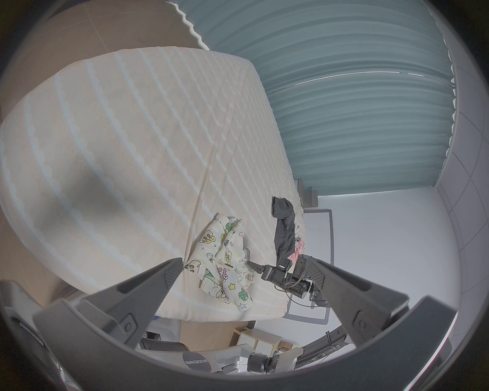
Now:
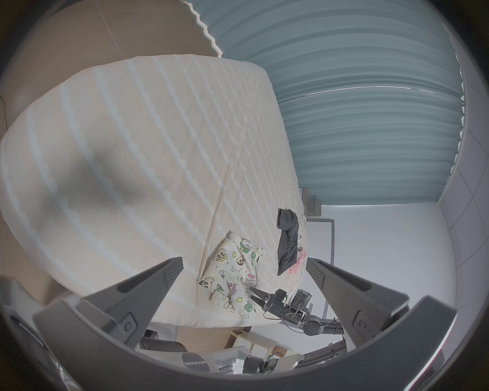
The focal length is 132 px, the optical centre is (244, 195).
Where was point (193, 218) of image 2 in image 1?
[176, 196]
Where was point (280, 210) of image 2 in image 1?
[273, 198]
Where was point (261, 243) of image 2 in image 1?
[255, 231]
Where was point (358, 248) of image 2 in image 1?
[357, 236]
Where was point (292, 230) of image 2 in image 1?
[288, 219]
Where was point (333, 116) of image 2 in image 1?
[322, 105]
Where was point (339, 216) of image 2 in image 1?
[337, 206]
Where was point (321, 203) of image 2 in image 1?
[317, 194]
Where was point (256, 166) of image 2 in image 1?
[245, 151]
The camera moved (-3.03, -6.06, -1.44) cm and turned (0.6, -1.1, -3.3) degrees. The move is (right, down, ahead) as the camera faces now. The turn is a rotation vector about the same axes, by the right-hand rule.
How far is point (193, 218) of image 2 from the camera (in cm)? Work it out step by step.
In image 1: (176, 196)
Lens distortion: too large to triangulate
Estimated depth ≈ 30.7 cm
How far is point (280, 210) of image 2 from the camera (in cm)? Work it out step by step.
In image 1: (273, 198)
Lens distortion: small
With the camera's turn undone = (273, 198) rotated by (-0.6, 1.1, 3.3) degrees = (275, 201)
Shift in y = 201 - 210 = -9 px, too small to triangulate
Estimated depth ≈ 84.3 cm
